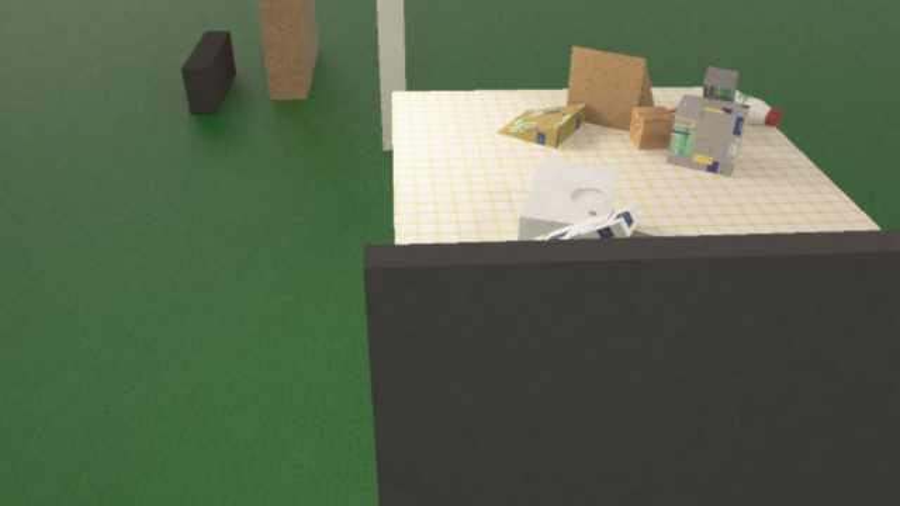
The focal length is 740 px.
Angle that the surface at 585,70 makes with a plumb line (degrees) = 0
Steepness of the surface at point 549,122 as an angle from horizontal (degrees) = 18
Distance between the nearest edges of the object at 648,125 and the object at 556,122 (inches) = 3
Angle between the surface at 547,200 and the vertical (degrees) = 90
